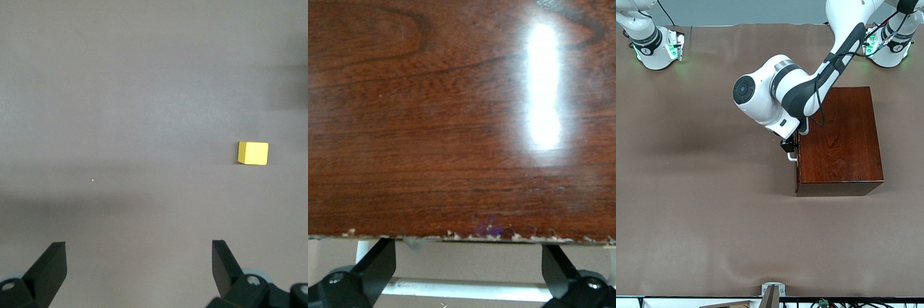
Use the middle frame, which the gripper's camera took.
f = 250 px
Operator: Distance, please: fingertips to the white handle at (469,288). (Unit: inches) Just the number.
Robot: 0.9
